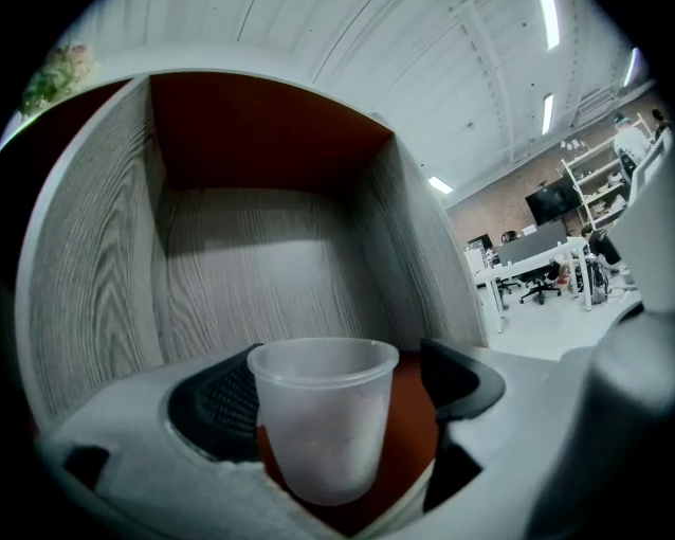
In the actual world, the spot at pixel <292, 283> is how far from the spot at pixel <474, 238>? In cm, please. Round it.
502 cm

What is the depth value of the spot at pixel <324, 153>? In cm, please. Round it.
17 cm

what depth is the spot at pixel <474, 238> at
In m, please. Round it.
3.44 m

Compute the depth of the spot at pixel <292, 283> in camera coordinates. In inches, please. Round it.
7 in

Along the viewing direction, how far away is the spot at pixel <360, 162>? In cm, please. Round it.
20 cm

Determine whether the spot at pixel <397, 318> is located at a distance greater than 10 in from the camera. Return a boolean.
false

